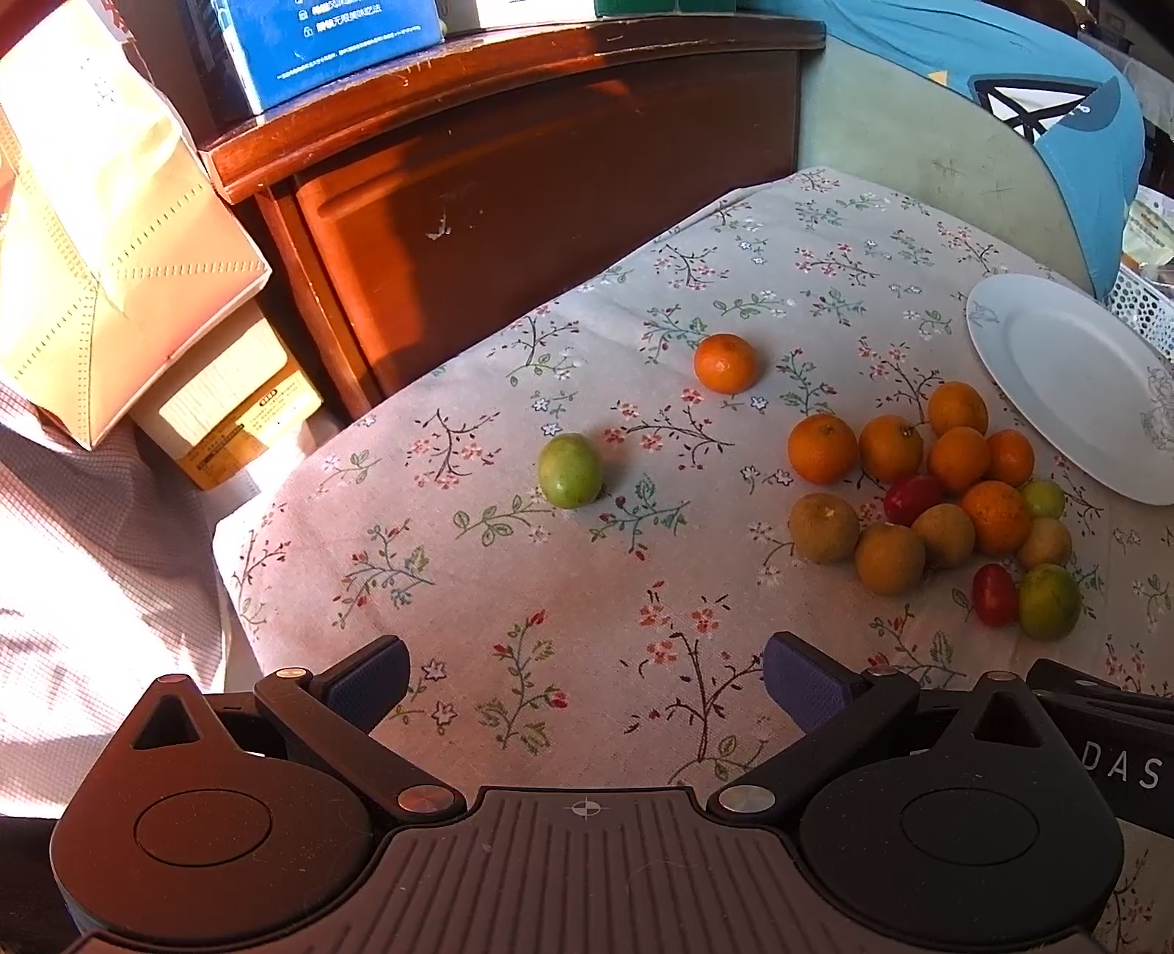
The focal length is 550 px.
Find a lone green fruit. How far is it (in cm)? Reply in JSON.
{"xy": [571, 470], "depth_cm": 22.1}
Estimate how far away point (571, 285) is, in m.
0.347
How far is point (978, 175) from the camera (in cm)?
30.9
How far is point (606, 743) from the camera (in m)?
0.173
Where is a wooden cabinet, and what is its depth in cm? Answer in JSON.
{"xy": [513, 219], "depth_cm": 28.8}
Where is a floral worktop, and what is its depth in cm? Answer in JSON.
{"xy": [513, 587], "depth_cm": 21.4}
